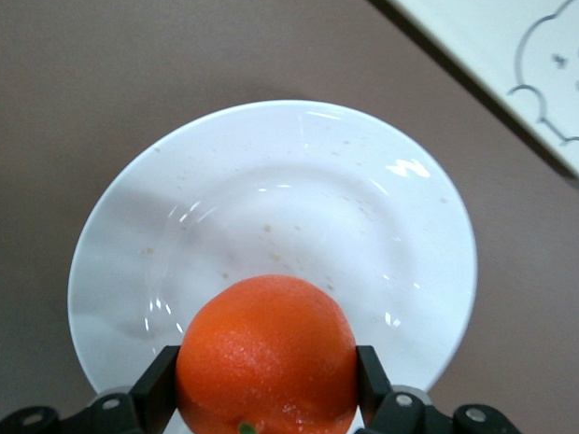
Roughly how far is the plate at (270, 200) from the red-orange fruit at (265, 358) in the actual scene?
91 mm.
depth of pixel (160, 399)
129 mm.
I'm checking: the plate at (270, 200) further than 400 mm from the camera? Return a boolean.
False
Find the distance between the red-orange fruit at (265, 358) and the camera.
129 mm.
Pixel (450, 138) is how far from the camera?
222 mm.
